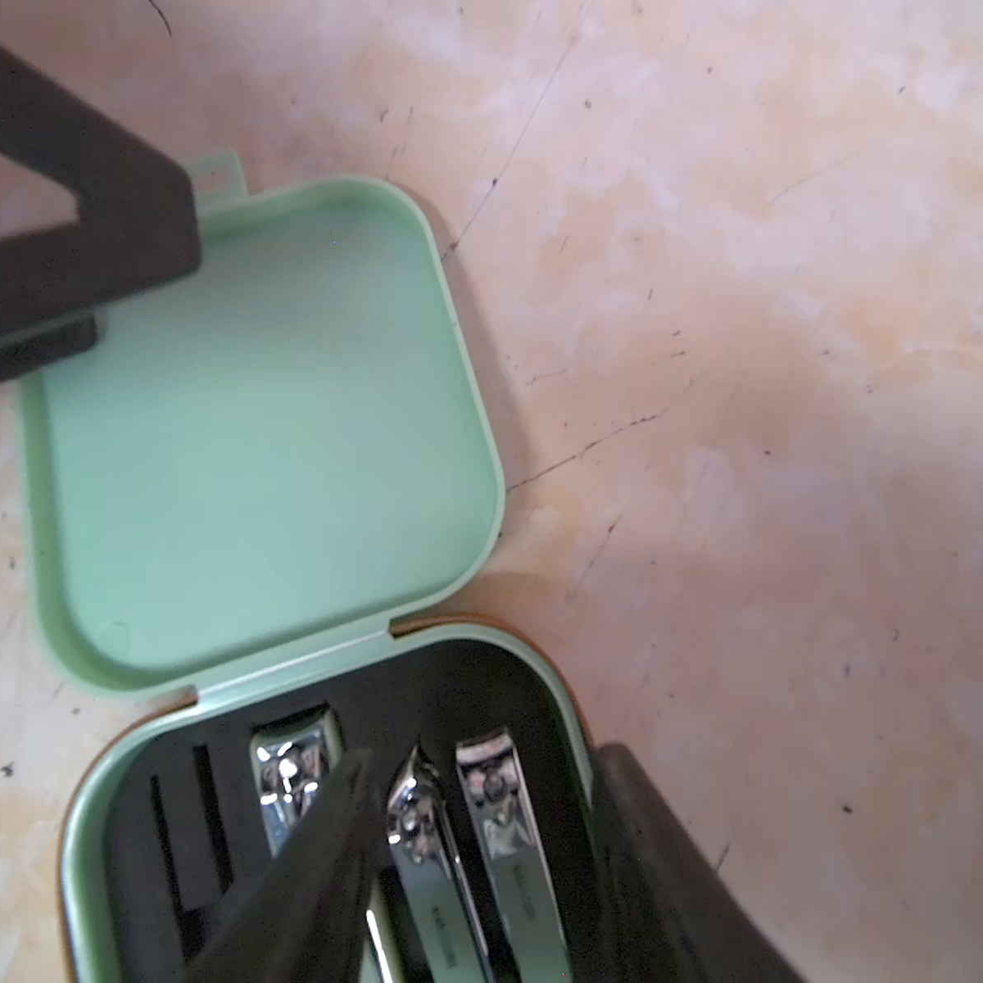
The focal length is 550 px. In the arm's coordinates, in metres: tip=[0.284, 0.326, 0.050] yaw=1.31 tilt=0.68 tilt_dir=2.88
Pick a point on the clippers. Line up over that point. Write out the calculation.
Clippers: at (491, 817)
Spot straight below the gripper: (475, 760)
Offset right in the image ≈ 0.004 m
Offset up in the image ≈ -0.011 m
Image right, in the arm's axes = (cos(yaw), sin(yaw)) = (cos(1.31), sin(1.31)) = (0.258, 0.966)
Image up, in the arm's axes = (-sin(yaw), cos(yaw)) = (-0.966, 0.258)
Move = offset right × image right + offset up × image up = 0.004 × (0.258, 0.966) + (-0.011) × (-0.966, 0.258) = (0.012, 0.001) m
Goal = tip + move = (0.284, 0.326) + (0.012, 0.001) = (0.296, 0.327) m
Distance to move = √(0.012² + 0.001²) = 0.012 m
Lined up before the move (within 0.02 m)? 0.012 < 0.02, so yes
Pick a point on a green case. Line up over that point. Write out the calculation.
Green case: at (265, 427)
Spot straight below the gripper: (475, 760)
Offset right in the image ≈ -0.055 m
Offset up in the image ≈ 0.072 m
Image right, in the arm's axes = (cos(yaw), sin(yaw)) = (cos(1.31), sin(1.31)) = (0.258, 0.966)
Image up, in the arm's axes = (-sin(yaw), cos(yaw)) = (-0.966, 0.258)
Move = offset right × image right + offset up × image up = -0.055 × (0.258, 0.966) + 0.072 × (-0.966, 0.258) = (-0.084, -0.035) m
Goal = tip + move = (0.284, 0.326) + (-0.084, -0.035) = (0.200, 0.291) m
Distance to move = √((-0.084)² + (-0.035)²) = 0.091 m
Lined up before the move (within 0.02 m)? 0.091 ≥ 0.02, so no
